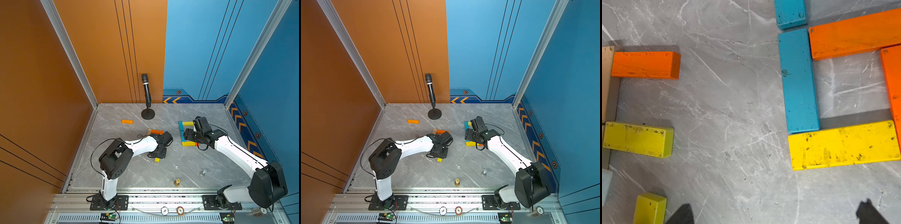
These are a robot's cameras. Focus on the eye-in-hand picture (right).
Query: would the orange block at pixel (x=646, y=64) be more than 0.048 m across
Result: no
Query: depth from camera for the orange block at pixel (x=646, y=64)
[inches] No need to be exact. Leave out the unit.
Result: 11
